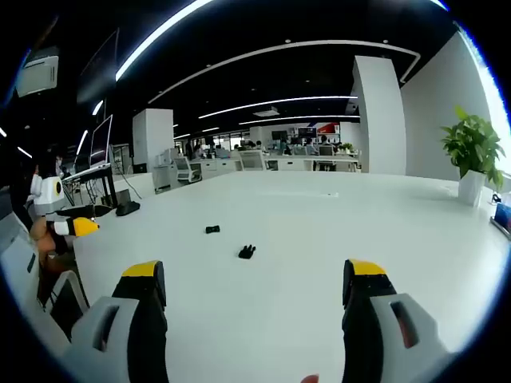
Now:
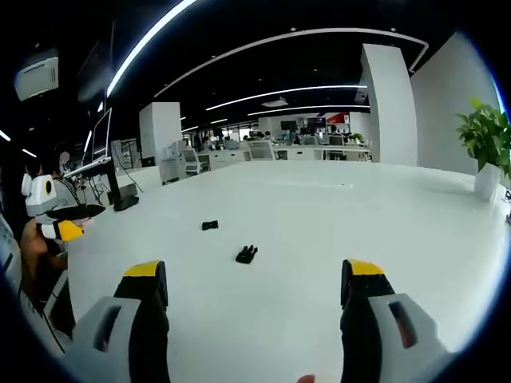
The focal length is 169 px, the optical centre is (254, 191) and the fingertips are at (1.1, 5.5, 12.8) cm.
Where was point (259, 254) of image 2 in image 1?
[256, 252]
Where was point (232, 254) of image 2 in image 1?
[233, 253]
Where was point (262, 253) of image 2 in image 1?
[259, 252]
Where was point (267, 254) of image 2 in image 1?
[265, 253]
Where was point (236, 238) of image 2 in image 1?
[236, 240]
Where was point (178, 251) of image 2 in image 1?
[181, 253]
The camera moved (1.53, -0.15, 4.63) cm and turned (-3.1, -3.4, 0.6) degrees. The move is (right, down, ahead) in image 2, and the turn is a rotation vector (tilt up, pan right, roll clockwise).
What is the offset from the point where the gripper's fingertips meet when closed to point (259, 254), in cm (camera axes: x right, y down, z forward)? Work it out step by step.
Match in image 1: (256, 252)
Lens distortion: too large to triangulate
Depth by eye: about 21.5 cm
Right of the camera: about 0.6 cm
Down from the camera: about 8.4 cm
Offset = (right, down, depth) - fingertips = (0.6, 8.4, 21.5) - (1.1, 5.5, 12.8) = (-0.5, 2.9, 8.7) cm
Would closing now pinch that exact spot? no
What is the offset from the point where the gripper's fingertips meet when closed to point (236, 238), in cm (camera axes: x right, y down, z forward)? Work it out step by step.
Match in image 1: (236, 240)
Lens distortion: small
Without the rotation = (236, 240) rotated by (3.1, 3.4, -0.6) degrees = (247, 230)
Parallax in x = 247 - 236 = 11 px
Pixels from centre = 247 - 254 = -7 px
Depth = (focal length * move right - pixels from centre * move ahead) / parallax = (169 * 1.53 - (-7) * 4.63) / 11 = (258.57 - (-32.41)) / 11 = 290.98 / 11 = 26.5 cm
Right of the camera: about -2.9 cm
Down from the camera: about 7.7 cm
Offset = (right, down, depth) - fingertips = (-2.9, 7.7, 26.5) - (1.1, 5.5, 12.8) = (-4.0, 2.2, 13.7) cm
Would closing now pinch that exact spot? no
